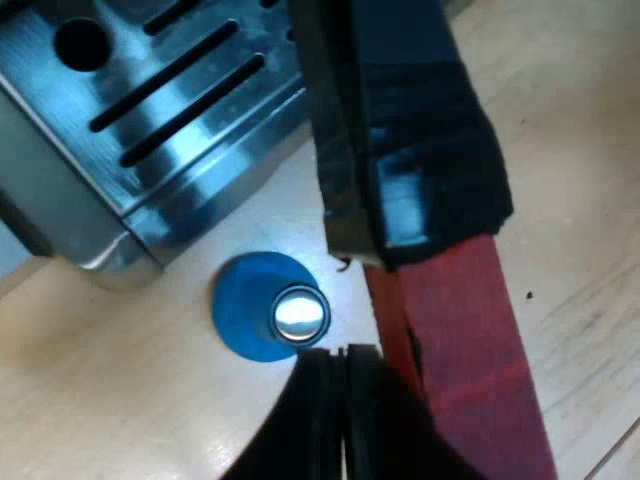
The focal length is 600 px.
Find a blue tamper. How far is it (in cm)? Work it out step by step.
Position in the image: (246, 310)
Opposite edges: (217, 333), (313, 277)
Apparent span = sqrt((313 - 217)^2 + (333 - 277)^2) = 111 px
True span ≈ 5.2 cm
Distance from the camera = focal length * true span / apparent span = 600 * 5.2 / 111 = 28.1 cm
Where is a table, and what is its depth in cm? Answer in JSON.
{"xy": [100, 399], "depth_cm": 26.3}
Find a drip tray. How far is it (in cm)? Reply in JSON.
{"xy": [170, 110], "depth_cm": 21.9}
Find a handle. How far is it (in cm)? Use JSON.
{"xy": [420, 189], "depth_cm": 9.2}
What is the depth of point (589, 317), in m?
0.344
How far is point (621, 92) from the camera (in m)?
0.355
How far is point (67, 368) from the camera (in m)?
0.259
